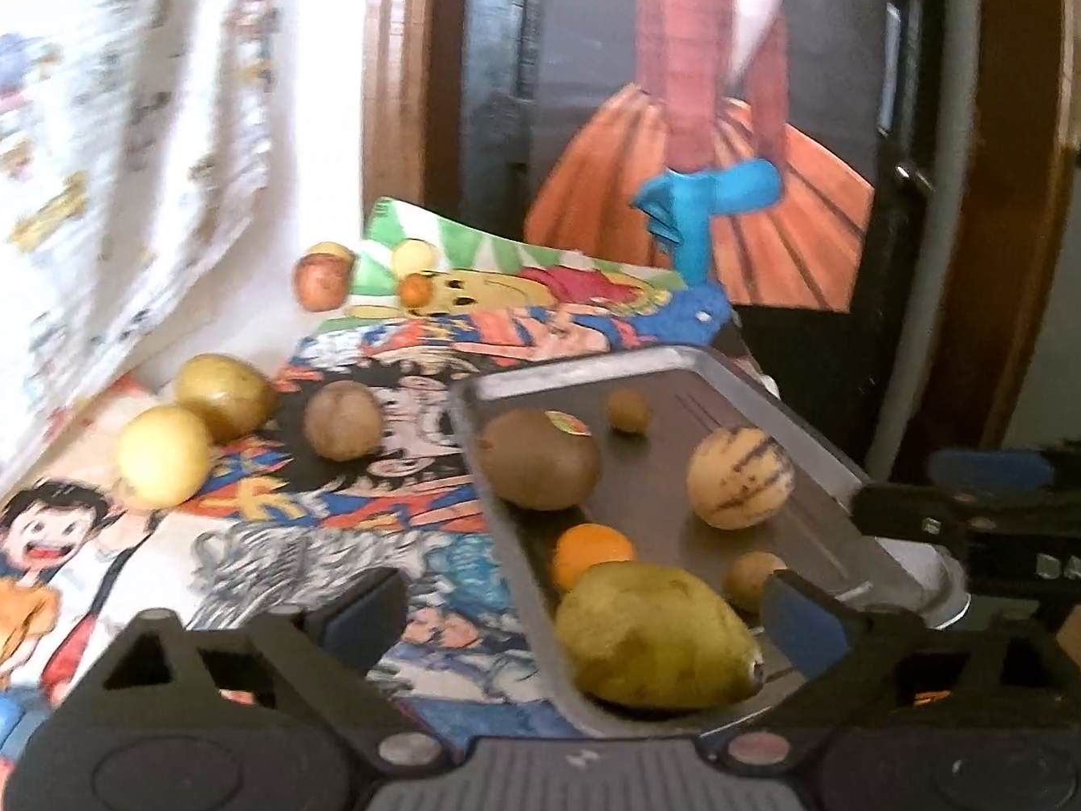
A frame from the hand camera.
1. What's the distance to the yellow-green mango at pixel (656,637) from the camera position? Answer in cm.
17.9 centimeters
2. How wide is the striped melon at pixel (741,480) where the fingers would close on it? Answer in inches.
2.1 inches
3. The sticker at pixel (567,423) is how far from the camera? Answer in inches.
11.3 inches
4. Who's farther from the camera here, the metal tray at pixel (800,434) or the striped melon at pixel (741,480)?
the metal tray
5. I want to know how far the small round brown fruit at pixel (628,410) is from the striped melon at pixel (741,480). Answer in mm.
113 millimeters
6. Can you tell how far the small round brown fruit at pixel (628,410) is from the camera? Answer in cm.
36.8 centimeters
